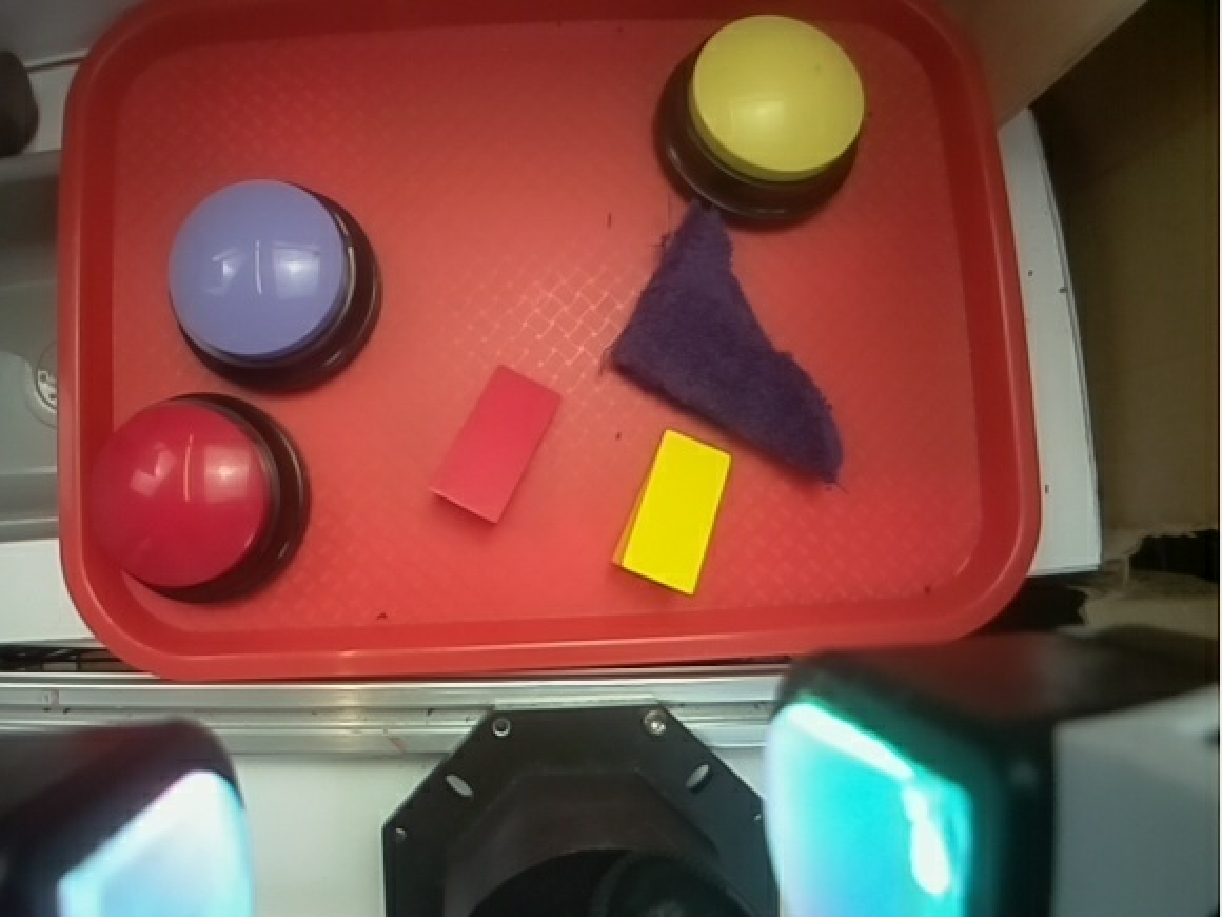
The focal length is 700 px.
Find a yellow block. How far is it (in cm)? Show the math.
Position in the image: (675, 509)
Opposite edges: (639, 497), (712, 525)
Size in the image = √((712 - 639)² + (525 - 497)²) = 78 px
Physical size ≈ 3.2 cm
Depth = focal length · physical size / size in the image = 700 · 3.2 / 78 = 28.7 cm
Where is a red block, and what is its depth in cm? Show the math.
Position in the image: (500, 441)
Opposite edges: (463, 426), (530, 462)
Size in the image = √((530 - 463)² + (462 - 426)²) = 76 px
Physical size ≈ 3.0 cm
Depth = focal length · physical size / size in the image = 700 · 3.0 / 76 = 27.6 cm
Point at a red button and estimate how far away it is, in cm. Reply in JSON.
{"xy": [186, 492], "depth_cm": 25.8}
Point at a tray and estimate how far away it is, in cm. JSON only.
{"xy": [108, 254], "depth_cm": 29.4}
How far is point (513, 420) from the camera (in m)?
0.28
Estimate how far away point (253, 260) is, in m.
0.26
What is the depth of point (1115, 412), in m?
0.30
